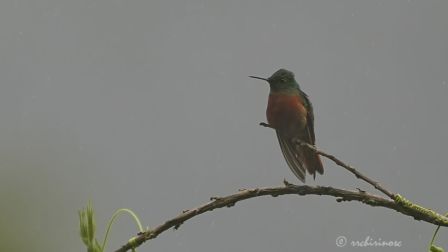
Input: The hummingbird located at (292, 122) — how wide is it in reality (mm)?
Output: ~33 mm
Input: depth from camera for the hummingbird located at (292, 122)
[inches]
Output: ~19.1 in
